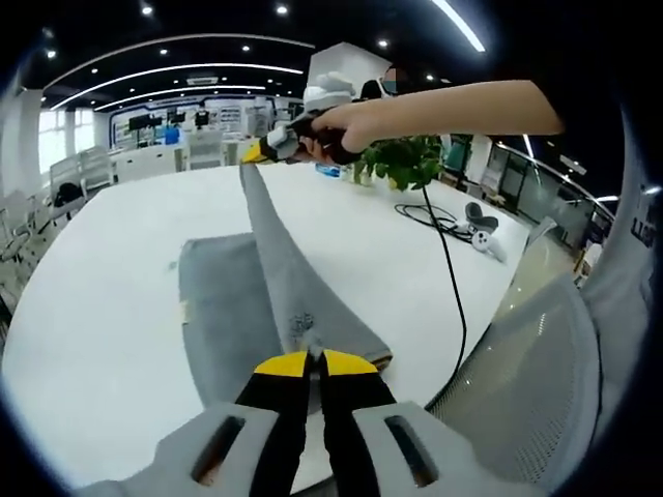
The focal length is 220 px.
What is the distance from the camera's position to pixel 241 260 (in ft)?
1.186

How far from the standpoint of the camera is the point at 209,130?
2.188 metres

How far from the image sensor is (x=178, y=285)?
28.2 cm

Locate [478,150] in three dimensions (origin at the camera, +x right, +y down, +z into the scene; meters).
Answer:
(4.222, -2.785, 4.471)

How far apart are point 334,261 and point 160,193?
26.85 inches

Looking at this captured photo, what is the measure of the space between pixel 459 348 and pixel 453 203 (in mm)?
1024

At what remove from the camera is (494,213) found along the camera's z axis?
1.149 m

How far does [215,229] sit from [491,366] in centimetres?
57.5

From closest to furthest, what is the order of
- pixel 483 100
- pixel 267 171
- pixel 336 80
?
1. pixel 483 100
2. pixel 336 80
3. pixel 267 171

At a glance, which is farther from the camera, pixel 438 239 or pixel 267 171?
pixel 267 171

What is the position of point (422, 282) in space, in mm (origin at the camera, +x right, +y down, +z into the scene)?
(184, 57, 385)

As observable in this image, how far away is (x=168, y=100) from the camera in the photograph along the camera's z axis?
370.7 centimetres

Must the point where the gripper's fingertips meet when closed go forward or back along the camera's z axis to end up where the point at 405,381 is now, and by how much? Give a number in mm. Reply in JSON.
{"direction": "forward", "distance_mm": 86}

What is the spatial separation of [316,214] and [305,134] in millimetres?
322

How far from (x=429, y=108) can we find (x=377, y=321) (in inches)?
10.88

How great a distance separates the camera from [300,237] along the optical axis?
0.460 m

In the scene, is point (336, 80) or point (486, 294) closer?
point (336, 80)

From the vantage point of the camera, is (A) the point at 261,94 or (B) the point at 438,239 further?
(A) the point at 261,94

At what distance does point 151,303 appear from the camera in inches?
9.36

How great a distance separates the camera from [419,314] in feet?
1.017

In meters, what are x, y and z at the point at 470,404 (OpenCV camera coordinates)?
(0.179, 0.187, 0.174)

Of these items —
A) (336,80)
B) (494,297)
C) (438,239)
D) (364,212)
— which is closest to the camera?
(336,80)

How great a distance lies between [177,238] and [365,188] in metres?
0.739

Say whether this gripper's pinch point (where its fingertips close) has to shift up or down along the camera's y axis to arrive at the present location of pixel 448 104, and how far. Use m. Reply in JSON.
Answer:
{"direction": "up", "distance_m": 0.206}

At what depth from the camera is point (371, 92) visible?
54.52 inches

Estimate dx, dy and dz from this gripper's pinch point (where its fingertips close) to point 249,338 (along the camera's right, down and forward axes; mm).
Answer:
(-87, 51, 112)

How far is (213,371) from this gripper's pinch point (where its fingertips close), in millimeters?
152
